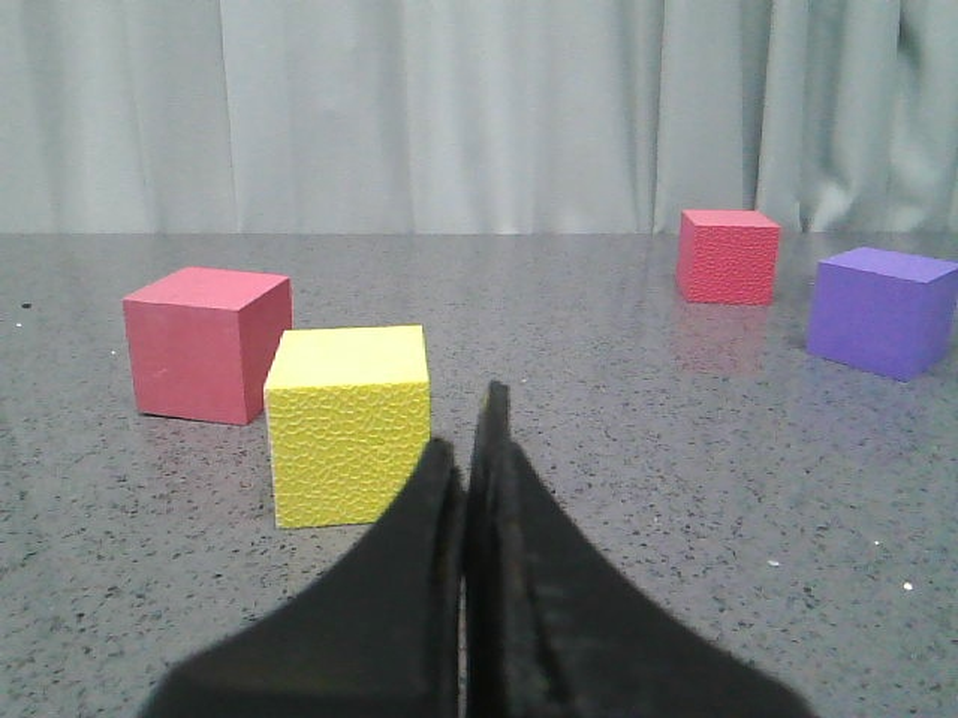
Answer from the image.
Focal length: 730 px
The yellow cube at (348, 389) has a width of 59 millimeters.
The camera is separated from the dark pink cube at (204, 328) by 352 millimeters.
Physically, the yellow cube at (348, 389) is about 83 millimeters in length.
From the lens, the yellow cube at (348, 389) is about 268 millimeters away.
